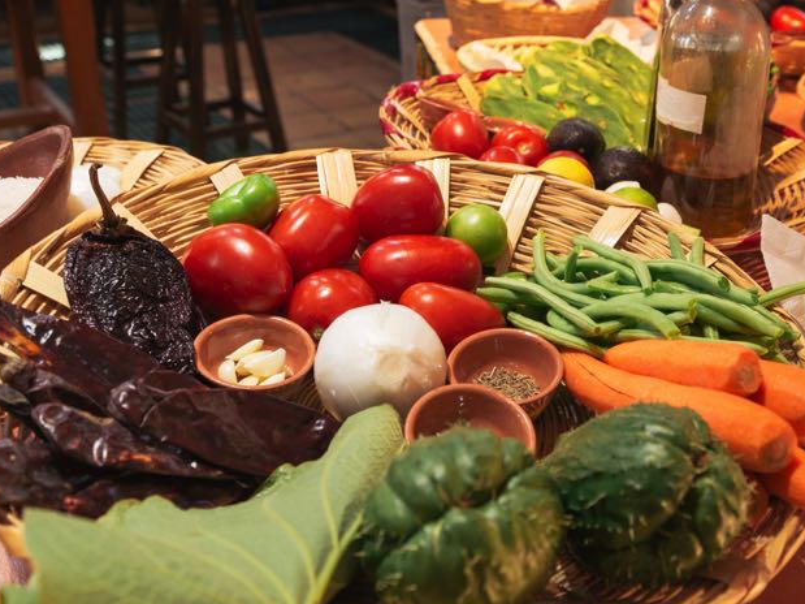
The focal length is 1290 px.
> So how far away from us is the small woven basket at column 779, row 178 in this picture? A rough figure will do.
Approx. 115 cm.
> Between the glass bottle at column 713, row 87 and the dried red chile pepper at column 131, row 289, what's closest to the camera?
The dried red chile pepper.
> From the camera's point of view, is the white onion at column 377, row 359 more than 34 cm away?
Yes.
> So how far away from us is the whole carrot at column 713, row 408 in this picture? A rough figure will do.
Approx. 71 cm.
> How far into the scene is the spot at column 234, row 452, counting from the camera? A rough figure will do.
Approx. 69 cm.
